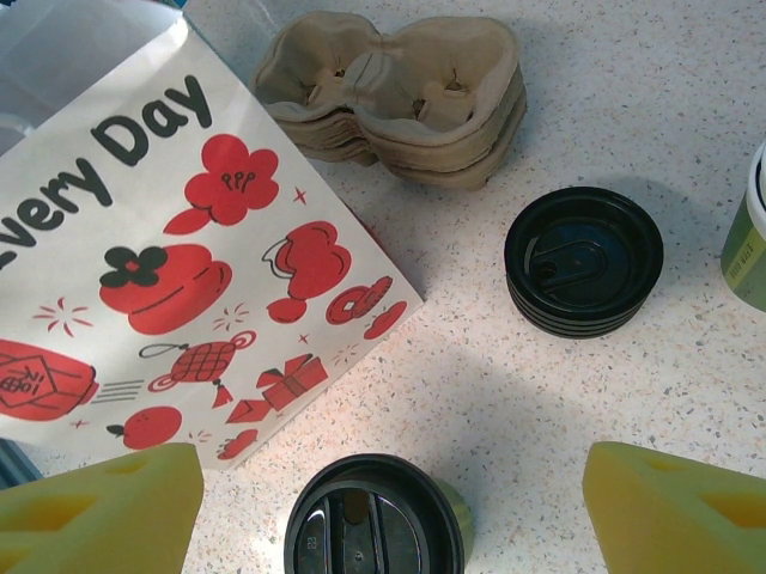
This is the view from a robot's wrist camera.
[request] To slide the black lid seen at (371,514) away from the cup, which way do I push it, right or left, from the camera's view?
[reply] Left
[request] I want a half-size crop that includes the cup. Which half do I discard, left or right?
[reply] Left
